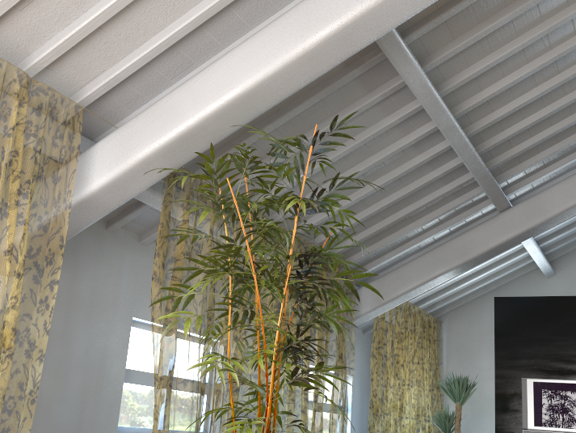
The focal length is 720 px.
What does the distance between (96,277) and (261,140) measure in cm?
167

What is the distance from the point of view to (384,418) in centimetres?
1712

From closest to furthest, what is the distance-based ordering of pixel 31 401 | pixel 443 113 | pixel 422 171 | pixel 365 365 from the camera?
pixel 443 113 → pixel 422 171 → pixel 31 401 → pixel 365 365

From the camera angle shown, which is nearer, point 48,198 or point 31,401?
point 31,401

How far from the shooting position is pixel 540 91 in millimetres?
6164

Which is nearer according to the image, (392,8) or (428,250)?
(392,8)

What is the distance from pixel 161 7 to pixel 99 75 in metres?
0.61

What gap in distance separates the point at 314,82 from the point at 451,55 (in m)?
1.05

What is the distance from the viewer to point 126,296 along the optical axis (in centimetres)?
585

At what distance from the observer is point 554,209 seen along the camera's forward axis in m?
7.34

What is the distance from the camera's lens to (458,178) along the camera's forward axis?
719 cm

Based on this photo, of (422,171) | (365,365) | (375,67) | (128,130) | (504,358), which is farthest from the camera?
(365,365)

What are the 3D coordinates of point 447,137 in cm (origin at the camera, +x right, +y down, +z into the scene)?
(129, -64, 586)

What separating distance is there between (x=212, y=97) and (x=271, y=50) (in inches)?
16.7

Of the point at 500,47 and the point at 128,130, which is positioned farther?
the point at 500,47

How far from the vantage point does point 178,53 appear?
4383 millimetres

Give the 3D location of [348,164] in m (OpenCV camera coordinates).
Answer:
(0.52, -0.45, 6.23)

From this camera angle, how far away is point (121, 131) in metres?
4.31

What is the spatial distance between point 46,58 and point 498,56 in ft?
11.0

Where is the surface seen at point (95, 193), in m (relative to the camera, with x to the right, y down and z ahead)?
(-1.17, -0.14, 4.32)

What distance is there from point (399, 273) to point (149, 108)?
4.37 meters

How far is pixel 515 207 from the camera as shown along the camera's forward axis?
7532 millimetres

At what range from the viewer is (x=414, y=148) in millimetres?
6379
